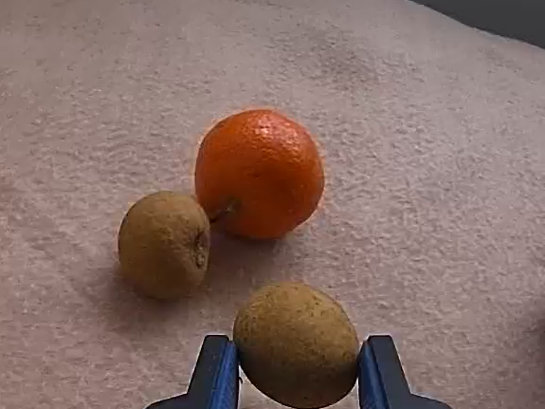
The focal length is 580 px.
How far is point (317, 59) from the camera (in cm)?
24.5
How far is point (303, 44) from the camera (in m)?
0.248
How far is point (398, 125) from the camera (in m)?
0.222
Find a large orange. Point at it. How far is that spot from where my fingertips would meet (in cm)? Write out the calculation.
Where the fingertips would meet: pixel (297, 355), depth ~ 13.1 cm
Large orange: pixel (260, 177), depth ~ 15.6 cm
Forward = object depth - fingertip depth = 15.6 - 13.1 = 2.5 cm
Right of the fingertips ~ -1.0 cm
Down from the fingertips ~ -4.2 cm
Distance = sqrt(forward**2 + right**2 + down**2) = sqrt(2.5**2 + (-1.0)**2 + (-4.2)**2) = 5.0 cm
